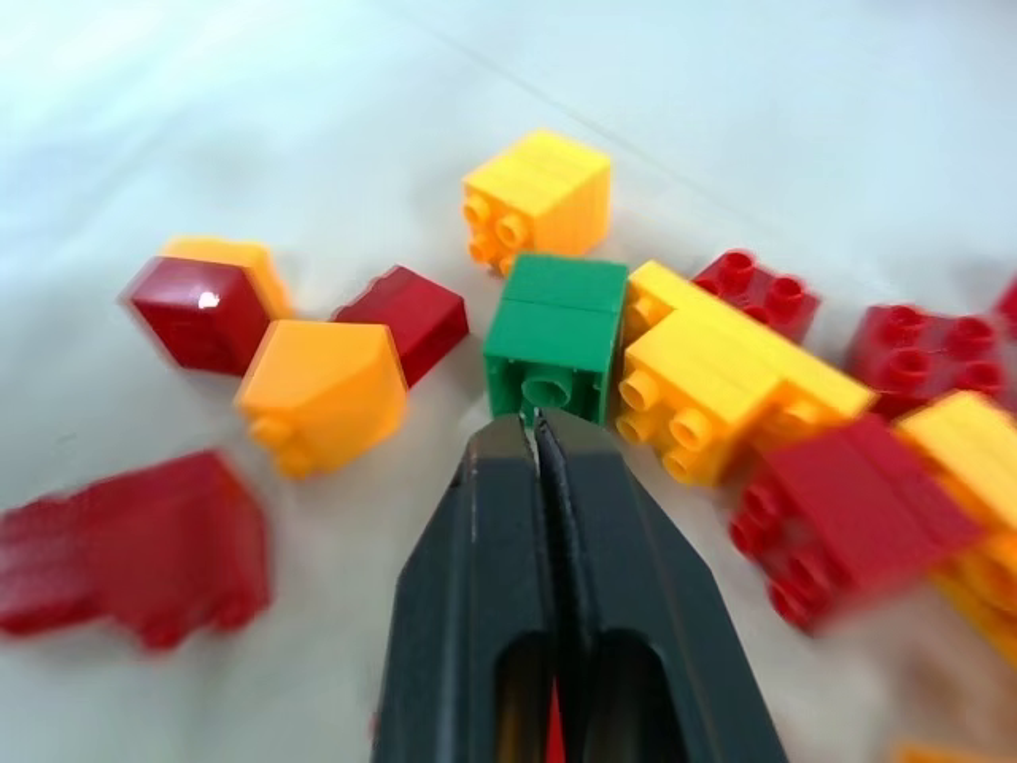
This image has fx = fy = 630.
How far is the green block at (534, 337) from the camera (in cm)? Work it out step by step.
Actual size ≈ 3.0 cm
Opposite edges: (490, 330), (615, 351)
Size in the image = √((615 - 490)² + (351 - 330)²) = 127 px
Distance from the camera = focal length · actual size / size in the image = 630 · 3.0 / 127 = 14.9 cm
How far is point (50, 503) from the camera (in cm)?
13.5
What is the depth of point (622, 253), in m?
0.209
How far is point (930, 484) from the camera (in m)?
0.119
